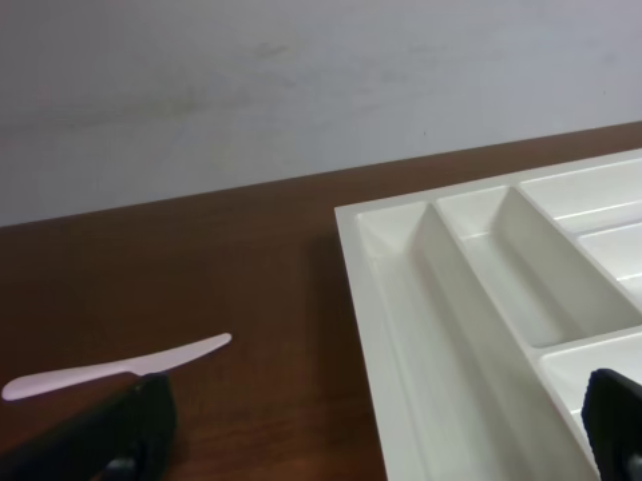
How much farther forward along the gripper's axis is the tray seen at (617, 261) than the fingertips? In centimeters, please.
24.2 cm or so.

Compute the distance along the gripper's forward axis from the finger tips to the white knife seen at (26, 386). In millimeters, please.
About 182 mm.

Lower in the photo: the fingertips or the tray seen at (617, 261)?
The fingertips are lower in the photo.

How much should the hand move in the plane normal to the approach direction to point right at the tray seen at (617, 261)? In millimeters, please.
In the gripper's frame, pointing the fingers straight at the tray seen at (617, 261) calls for a shift of 193 mm to the right and 99 mm down.

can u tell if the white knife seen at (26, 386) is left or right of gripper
Hmm, left.

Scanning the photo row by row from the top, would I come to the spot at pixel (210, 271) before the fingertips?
Yes.

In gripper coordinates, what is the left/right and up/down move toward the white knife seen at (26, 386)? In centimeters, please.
Move the gripper 28.1 cm to the left and 18.0 cm down.

